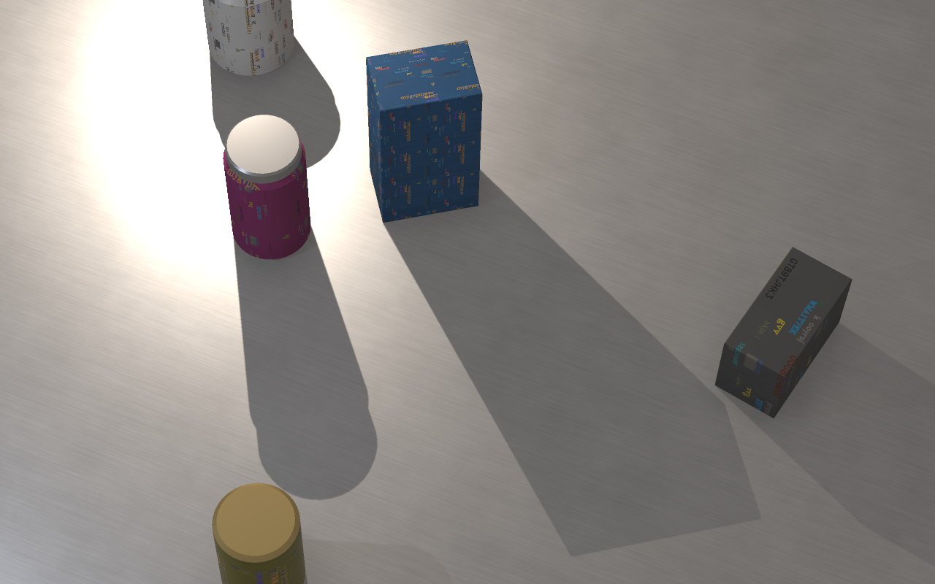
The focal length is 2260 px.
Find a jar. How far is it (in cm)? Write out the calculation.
Position in the image: (267, 187)
Edges: (227, 191), (306, 182)
Apparent size = √((306 − 227)² + (191 − 182)²) = 80 px
Actual size ≈ 7.3 cm
Distance = focal length × actual size ÷ apparent size = 2260 × 7.3 ÷ 80 = 206.2 cm
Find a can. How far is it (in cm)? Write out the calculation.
Position in the image: (258, 536)
Edges: (214, 540), (301, 531)
Apparent size = √((301 − 214)² + (540 − 531)²) = 87 px
Actual size ≈ 7.3 cm
Distance = focal length × actual size ÷ apparent size = 2260 × 7.3 ÷ 87 = 189.6 cm
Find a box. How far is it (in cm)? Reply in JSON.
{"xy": [424, 130], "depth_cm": 207.6}
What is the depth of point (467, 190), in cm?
217.5
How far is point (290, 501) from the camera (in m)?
1.91
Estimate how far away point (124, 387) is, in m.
2.09
